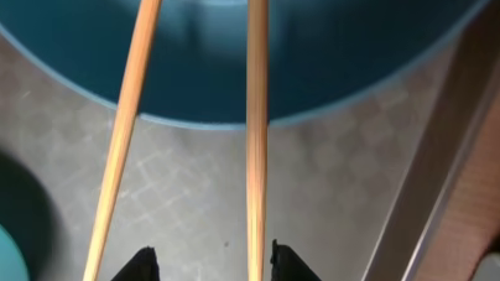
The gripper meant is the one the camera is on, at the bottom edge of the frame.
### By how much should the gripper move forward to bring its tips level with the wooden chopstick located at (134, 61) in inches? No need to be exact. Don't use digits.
two inches

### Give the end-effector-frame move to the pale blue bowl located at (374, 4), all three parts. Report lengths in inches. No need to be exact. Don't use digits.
three inches to the right, two inches up, four inches forward

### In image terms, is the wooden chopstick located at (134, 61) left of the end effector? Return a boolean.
true

